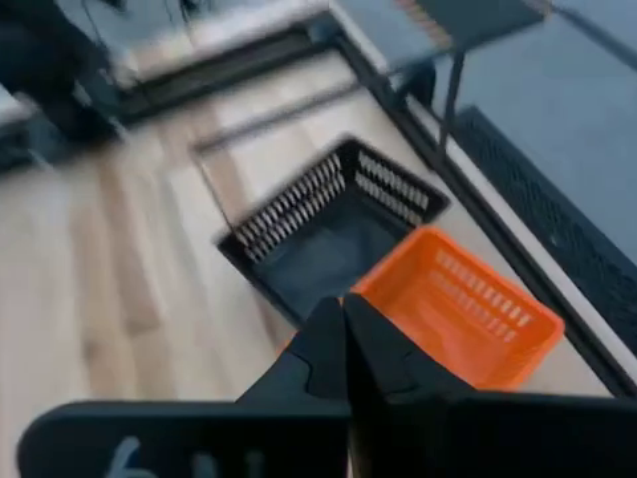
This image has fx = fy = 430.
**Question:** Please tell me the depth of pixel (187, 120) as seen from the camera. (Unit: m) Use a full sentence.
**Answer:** The estimated depth of pixel (187, 120) from the camera is 0.559 meters.

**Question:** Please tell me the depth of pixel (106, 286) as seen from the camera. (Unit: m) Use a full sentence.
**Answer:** The estimated depth of pixel (106, 286) from the camera is 0.440 meters.

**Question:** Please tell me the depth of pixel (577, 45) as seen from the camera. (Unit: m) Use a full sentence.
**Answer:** The estimated depth of pixel (577, 45) from the camera is 1.782 meters.

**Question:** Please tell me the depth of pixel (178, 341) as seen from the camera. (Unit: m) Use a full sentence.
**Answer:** The estimated depth of pixel (178, 341) from the camera is 0.402 meters.

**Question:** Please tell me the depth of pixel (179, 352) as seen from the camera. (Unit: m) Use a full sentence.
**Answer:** The estimated depth of pixel (179, 352) from the camera is 0.396 meters.

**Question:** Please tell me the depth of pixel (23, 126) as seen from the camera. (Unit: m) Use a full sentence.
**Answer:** The estimated depth of pixel (23, 126) from the camera is 0.564 meters.

